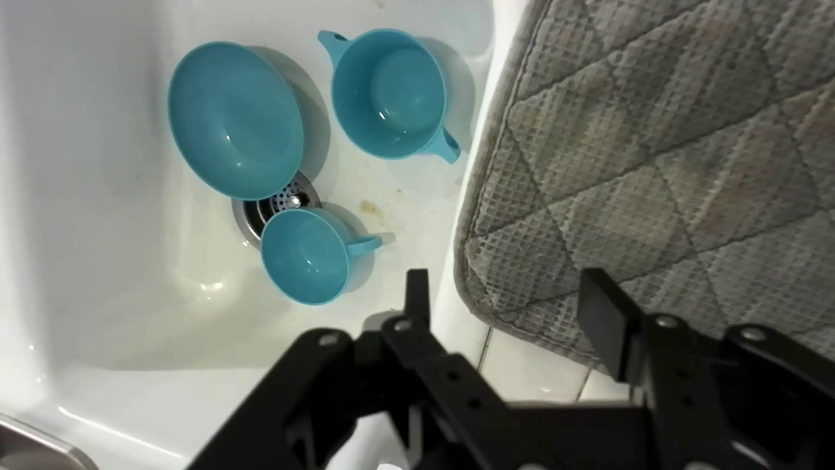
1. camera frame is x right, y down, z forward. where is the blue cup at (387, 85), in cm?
(-2.9, -13.1, 41.2)
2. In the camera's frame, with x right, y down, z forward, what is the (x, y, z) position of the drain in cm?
(-18.1, -2.7, 51.8)
